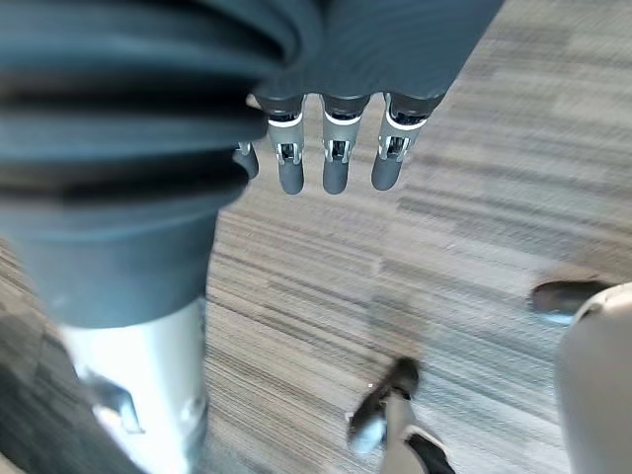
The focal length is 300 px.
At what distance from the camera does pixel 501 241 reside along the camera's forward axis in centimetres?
52.9

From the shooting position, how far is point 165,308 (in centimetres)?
6.2

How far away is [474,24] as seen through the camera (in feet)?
0.206

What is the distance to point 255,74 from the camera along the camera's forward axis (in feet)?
0.171

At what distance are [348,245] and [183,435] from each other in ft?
1.829

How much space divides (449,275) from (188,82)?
1.949 ft

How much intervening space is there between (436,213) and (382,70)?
0.544 meters

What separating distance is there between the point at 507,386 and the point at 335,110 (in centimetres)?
61.3

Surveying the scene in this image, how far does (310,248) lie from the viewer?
0.659 m

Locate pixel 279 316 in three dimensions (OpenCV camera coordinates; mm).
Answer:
(-70, 159, 691)

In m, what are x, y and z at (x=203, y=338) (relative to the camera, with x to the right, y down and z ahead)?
(-0.029, 0.025, 0.081)

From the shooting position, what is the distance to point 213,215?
0.065 m

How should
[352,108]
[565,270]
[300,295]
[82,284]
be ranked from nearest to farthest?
[82,284]
[352,108]
[565,270]
[300,295]

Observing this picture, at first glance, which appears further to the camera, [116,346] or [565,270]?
[565,270]

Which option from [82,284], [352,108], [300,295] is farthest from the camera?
[300,295]

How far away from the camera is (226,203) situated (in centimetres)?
6.3

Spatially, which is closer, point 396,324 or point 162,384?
point 162,384

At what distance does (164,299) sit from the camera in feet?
0.199

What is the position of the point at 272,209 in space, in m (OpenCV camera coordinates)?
(-0.089, -0.090, 0.693)

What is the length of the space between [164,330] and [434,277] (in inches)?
22.69

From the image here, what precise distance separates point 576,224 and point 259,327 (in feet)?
2.116

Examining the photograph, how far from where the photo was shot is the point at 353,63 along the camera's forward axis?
66mm

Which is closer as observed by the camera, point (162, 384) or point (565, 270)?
point (162, 384)
